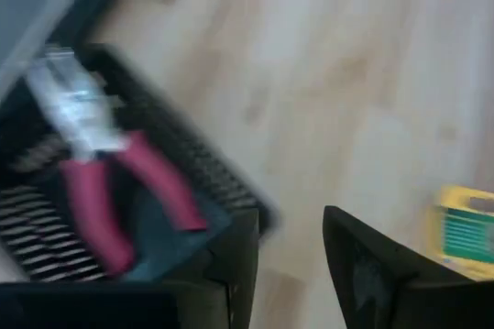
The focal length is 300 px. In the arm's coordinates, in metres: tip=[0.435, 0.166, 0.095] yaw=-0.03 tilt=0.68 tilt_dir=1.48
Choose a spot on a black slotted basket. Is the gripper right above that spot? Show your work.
Black slotted basket: at (19, 148)
Spot straight below the gripper: (275, 242)
Gap right in the picture ≈ -0.167 m
Gap up in the picture ≈ 0.055 m
Picture right, in the arm's axes = (cos(yaw), sin(yaw)) = (cos(-0.03), sin(-0.03)) = (1.000, -0.030)
Picture up, in the arm's axes = (-sin(yaw), cos(yaw)) = (0.030, 1.000)
Move = gap right × picture right + gap up × picture up = -0.167 × (1.000, -0.030) + 0.055 × (0.030, 1.000) = (-0.165, 0.060) m
Goal = tip + move = (0.435, 0.166) + (-0.165, 0.060) = (0.270, 0.226) m
Distance to move = √((-0.165)² + 0.060²) = 0.176 m
Lined up (within 0.02 m)? 0.176 ≥ 0.02, so no
